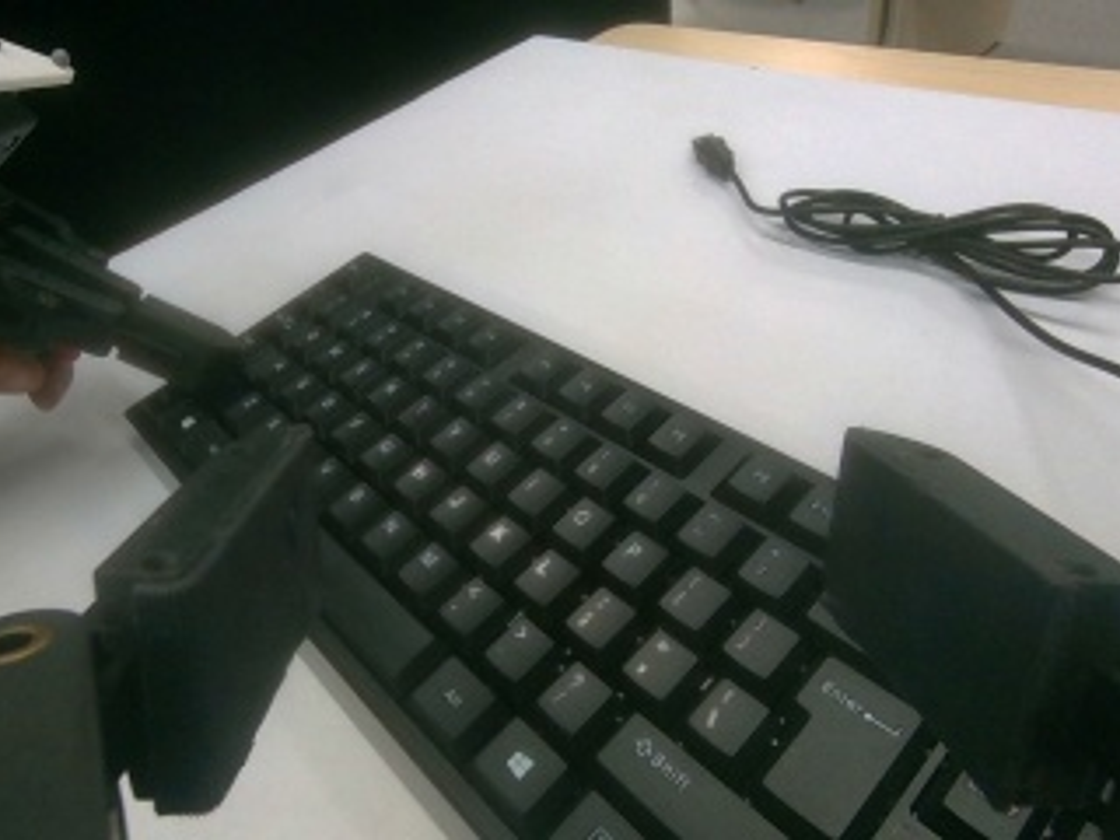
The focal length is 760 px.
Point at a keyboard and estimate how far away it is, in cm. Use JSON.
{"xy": [579, 631], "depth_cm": 18.7}
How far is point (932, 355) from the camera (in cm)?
25.9
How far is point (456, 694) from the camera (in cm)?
18.4
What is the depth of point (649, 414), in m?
0.234
